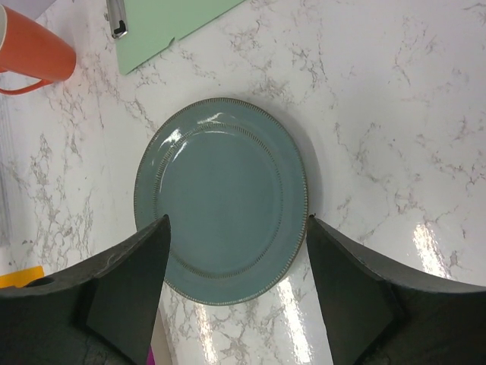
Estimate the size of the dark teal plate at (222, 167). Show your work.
Physical span ≈ 21.7 cm
Edges: (220, 98), (220, 304)
Span in pixels = 304 − 98 = 206 px
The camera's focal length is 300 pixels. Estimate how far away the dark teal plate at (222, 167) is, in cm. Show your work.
Depth = focal length × physical span / span in pixels = 300 × 21.7 / 206 = 31.6 cm
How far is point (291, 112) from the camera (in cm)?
30.3
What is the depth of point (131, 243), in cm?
10.8
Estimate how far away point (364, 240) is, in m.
0.26
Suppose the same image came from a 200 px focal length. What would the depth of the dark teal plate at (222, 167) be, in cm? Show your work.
Depth = focal length × physical span / span in pixels = 200 × 21.7 / 206 = 21.1 cm
